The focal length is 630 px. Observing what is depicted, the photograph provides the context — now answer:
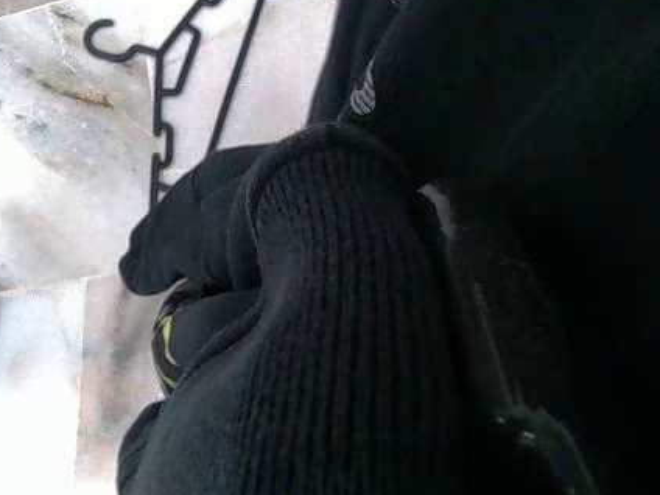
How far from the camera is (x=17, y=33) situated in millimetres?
687

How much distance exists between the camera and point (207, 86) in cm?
69.8

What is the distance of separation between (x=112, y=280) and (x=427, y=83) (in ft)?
2.00

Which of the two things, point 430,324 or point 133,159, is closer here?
point 430,324

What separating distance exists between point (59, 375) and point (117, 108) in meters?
0.29

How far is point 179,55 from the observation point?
70.2cm

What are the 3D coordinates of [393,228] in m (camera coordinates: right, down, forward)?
(0.007, -0.002, 0.070)

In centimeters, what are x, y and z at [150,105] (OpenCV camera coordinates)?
(-20.1, -16.0, 68.7)

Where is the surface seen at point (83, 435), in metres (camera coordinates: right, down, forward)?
(-0.245, 0.186, 0.620)

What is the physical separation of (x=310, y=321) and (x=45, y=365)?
0.65m

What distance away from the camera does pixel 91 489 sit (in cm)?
61.2

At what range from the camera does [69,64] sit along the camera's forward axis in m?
0.69

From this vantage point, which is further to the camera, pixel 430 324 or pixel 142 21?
pixel 142 21

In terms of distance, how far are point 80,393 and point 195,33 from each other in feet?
1.36

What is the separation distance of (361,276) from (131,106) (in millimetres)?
680

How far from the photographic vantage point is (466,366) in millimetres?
62

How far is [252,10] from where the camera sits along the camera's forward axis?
0.72 meters

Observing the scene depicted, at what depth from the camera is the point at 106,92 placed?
2.247 ft

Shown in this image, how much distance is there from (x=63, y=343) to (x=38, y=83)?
290 millimetres

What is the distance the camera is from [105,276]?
0.65 metres
